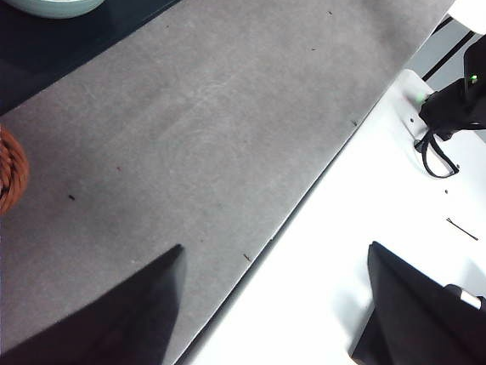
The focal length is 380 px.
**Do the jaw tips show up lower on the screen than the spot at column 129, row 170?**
Yes.

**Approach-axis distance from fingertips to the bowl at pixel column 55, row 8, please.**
That'd be 0.240 metres.

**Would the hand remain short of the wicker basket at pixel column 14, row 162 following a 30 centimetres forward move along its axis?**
No.

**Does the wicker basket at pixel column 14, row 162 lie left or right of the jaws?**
For the wicker basket at pixel column 14, row 162, it's left.

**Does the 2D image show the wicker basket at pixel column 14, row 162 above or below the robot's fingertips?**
The wicker basket at pixel column 14, row 162 appears above the robot's fingertips in the 2D image.

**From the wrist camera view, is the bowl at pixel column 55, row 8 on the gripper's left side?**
Yes.

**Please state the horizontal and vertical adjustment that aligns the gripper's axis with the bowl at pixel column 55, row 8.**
It's 0.185 metres to the left and 0.078 metres up in the gripper's frame.

